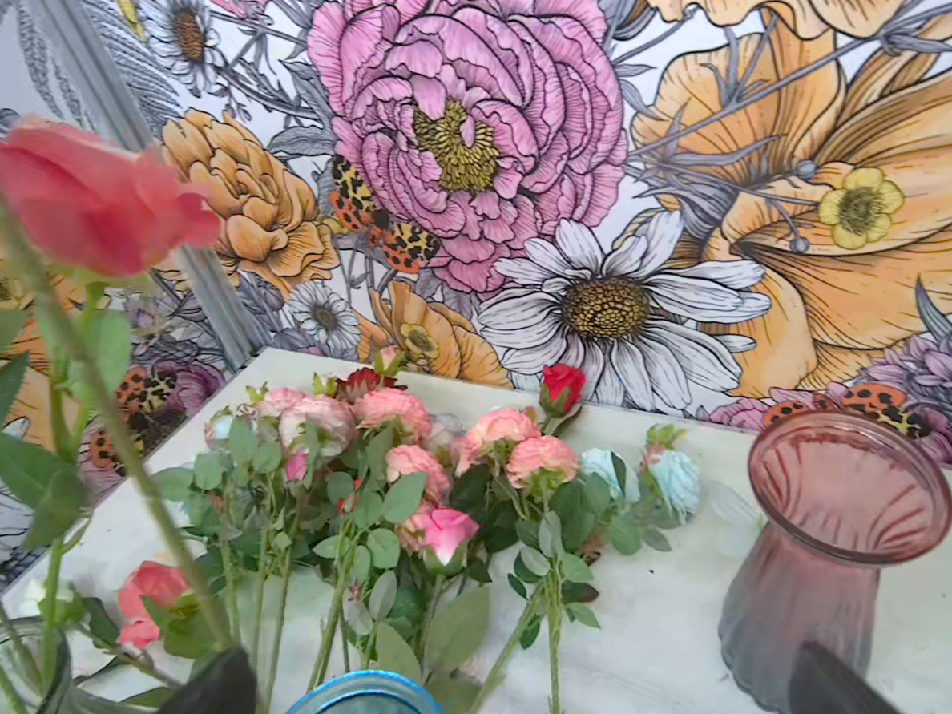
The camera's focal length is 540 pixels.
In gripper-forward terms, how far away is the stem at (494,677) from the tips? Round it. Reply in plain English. 23 cm in the pointing direction.
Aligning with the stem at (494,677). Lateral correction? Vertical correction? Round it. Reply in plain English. 2 cm left and 34 cm down to line up with the stem at (494,677).
